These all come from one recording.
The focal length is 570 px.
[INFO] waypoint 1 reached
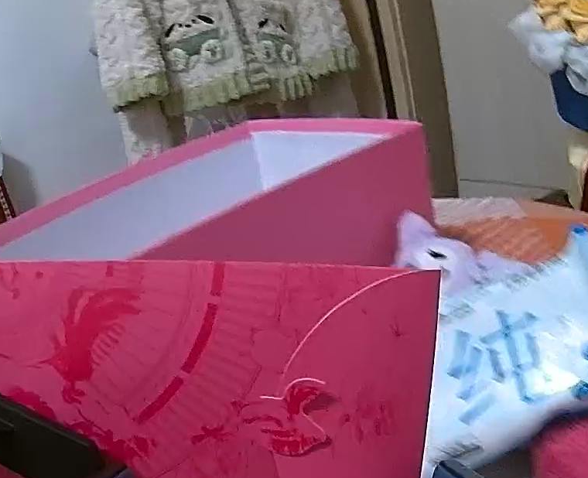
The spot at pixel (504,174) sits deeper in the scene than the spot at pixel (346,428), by 94.1 cm.
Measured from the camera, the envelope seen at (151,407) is 13.9 cm away.
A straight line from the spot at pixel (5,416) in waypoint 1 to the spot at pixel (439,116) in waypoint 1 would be 136.3 cm long.
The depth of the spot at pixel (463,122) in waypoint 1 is 111.0 cm.
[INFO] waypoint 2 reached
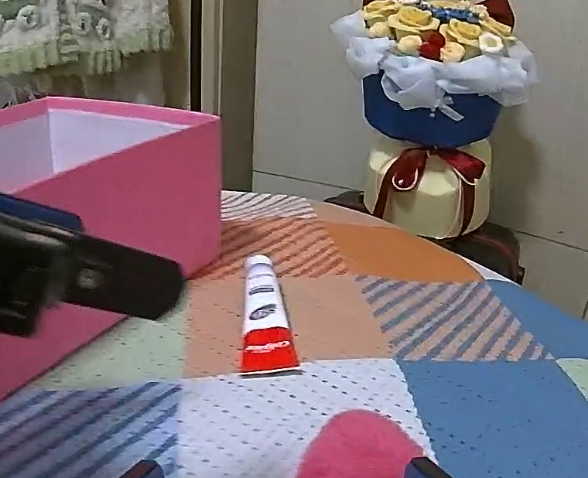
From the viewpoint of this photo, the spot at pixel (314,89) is 107.6 cm away.
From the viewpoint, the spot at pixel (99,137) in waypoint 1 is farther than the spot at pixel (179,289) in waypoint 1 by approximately 154.2 cm.
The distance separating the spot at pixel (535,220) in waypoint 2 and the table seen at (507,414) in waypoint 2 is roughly 74.1 cm.
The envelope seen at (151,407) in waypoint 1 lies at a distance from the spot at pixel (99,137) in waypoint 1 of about 167.7 cm.
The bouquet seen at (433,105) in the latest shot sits 72.3 cm from the camera.
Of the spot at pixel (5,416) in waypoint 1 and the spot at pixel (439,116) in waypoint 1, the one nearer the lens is the spot at pixel (5,416) in waypoint 1.
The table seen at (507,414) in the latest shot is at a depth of 29.8 cm.
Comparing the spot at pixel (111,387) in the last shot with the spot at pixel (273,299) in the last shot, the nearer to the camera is the spot at pixel (111,387) in the last shot.
